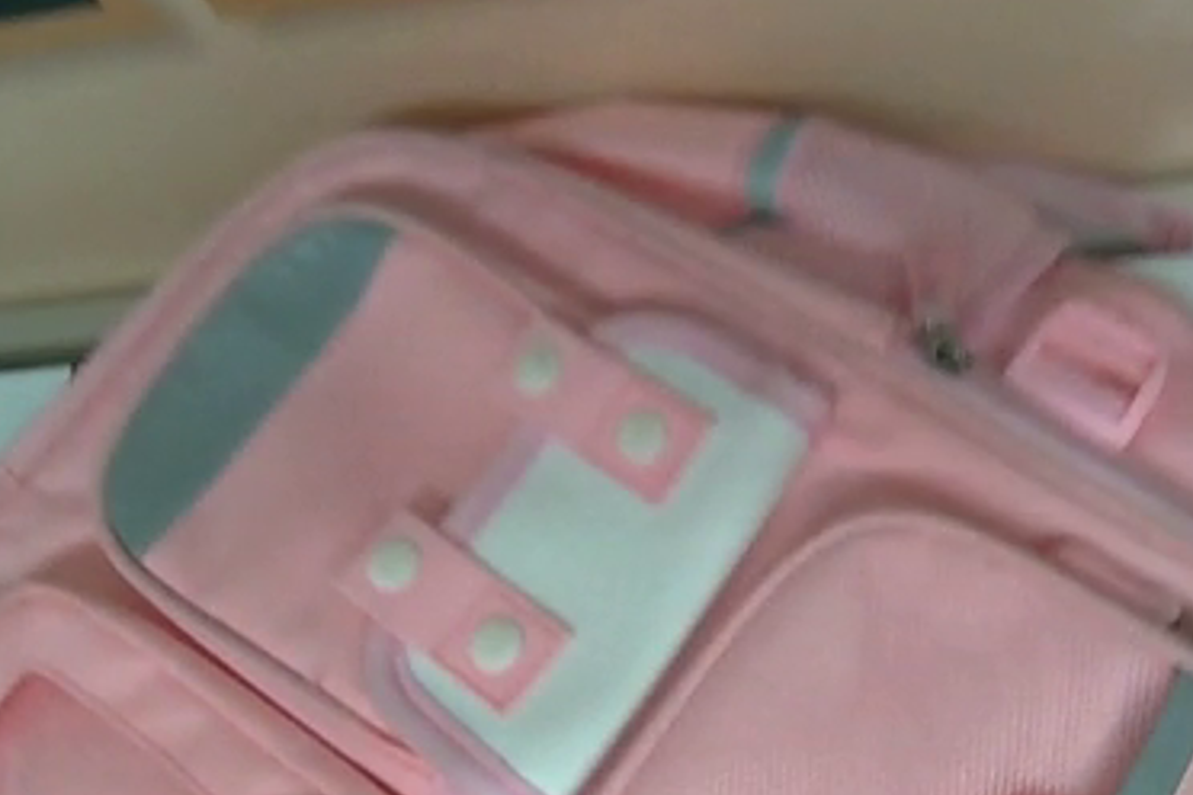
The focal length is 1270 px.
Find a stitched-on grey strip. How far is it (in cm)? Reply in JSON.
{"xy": [264, 331], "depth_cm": 33.2}
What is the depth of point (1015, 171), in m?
0.39
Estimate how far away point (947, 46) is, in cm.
35.7
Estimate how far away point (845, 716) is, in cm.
26.6
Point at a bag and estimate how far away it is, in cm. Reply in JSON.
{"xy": [607, 530], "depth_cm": 29.4}
